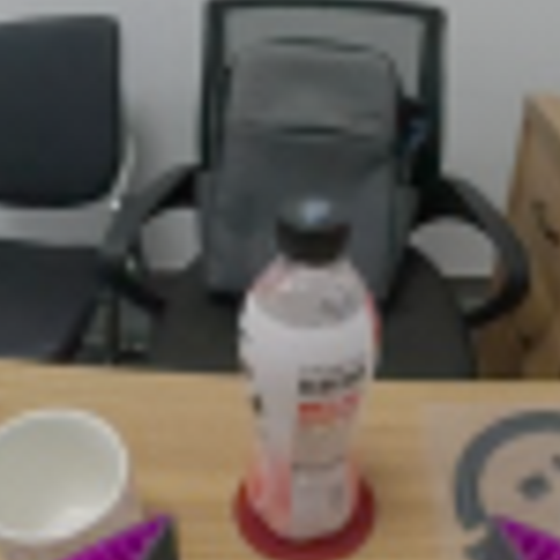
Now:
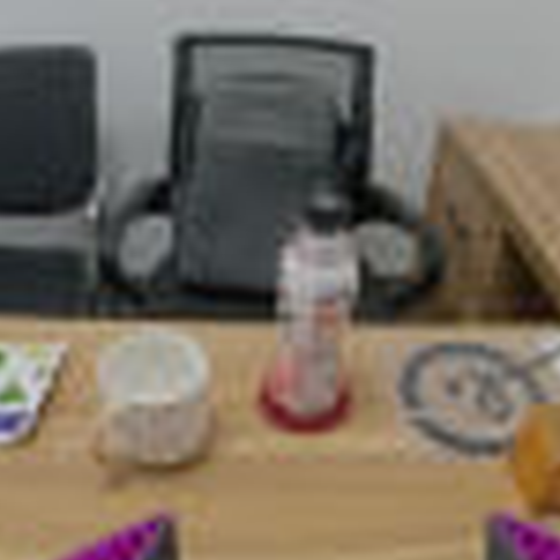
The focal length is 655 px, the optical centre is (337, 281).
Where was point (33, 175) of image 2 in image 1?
[51, 162]
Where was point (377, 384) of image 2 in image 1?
[421, 481]
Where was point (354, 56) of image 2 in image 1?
[421, 18]
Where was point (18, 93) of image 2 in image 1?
[33, 69]
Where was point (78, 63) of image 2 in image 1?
[100, 35]
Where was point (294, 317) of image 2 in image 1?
[266, 400]
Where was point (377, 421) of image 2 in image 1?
[418, 547]
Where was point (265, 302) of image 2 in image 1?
hidden
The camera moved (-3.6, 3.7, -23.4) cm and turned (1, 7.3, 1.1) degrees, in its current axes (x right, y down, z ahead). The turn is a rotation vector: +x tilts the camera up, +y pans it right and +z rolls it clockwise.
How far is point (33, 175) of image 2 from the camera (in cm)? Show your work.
In image 1: (51, 162)
Lens distortion: too large to triangulate
Estimated depth ≈ 137.8 cm
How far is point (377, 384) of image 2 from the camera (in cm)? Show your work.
In image 1: (421, 481)
Lens distortion: too large to triangulate
Estimated depth ≈ 65.8 cm
